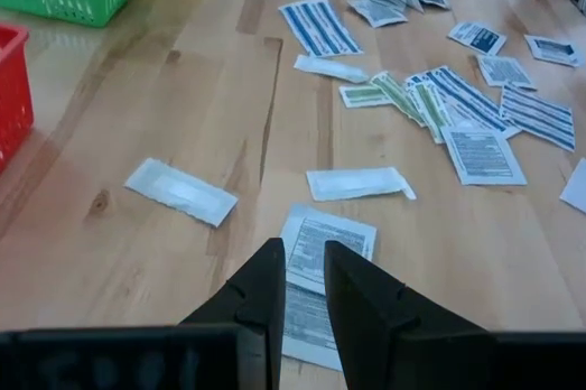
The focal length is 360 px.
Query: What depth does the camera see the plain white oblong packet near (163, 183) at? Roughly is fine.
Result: 21 centimetres
